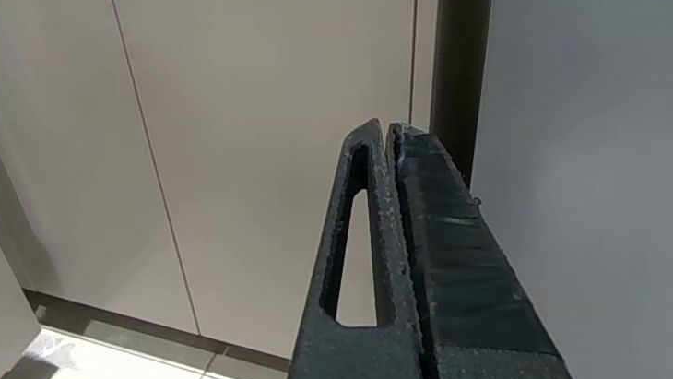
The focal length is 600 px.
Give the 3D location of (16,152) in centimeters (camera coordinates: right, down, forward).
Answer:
(-43.8, -5.1, 81.1)

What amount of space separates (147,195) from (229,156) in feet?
0.527

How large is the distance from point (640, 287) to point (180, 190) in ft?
1.715

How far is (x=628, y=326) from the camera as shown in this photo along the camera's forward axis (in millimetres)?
525

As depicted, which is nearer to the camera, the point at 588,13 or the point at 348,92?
the point at 588,13

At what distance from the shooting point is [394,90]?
1.839 ft

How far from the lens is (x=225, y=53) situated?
0.596 m

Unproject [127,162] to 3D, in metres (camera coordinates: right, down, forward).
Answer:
(-0.263, -0.034, 0.749)

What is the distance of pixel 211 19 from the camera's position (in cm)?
57.7

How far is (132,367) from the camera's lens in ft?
3.366

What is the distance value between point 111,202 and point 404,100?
45.6cm

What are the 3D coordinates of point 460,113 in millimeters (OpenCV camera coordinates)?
(120, -73, 571)

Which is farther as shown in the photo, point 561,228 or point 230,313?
point 230,313

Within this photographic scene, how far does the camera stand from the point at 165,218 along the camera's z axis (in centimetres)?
79.0

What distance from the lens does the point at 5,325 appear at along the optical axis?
0.908 metres

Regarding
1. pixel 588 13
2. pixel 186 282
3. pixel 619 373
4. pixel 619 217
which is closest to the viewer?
pixel 588 13

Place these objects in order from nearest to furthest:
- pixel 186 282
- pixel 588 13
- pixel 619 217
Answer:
1. pixel 588 13
2. pixel 619 217
3. pixel 186 282

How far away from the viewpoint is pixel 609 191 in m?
0.453

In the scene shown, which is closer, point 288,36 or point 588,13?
point 588,13

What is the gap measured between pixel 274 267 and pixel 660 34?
536mm

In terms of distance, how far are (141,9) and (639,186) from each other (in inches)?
19.22

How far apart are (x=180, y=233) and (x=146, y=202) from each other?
0.201 ft

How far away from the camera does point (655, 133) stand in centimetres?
41.5
